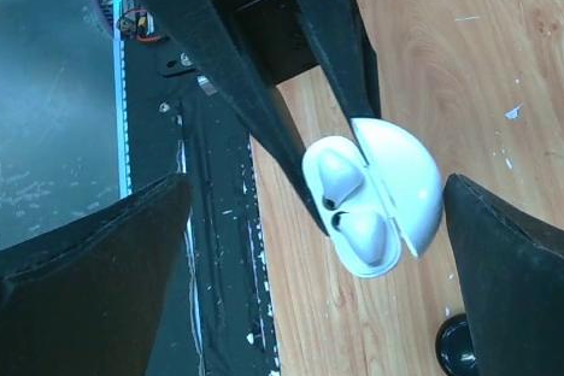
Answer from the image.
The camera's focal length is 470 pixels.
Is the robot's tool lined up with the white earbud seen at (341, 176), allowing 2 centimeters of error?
yes
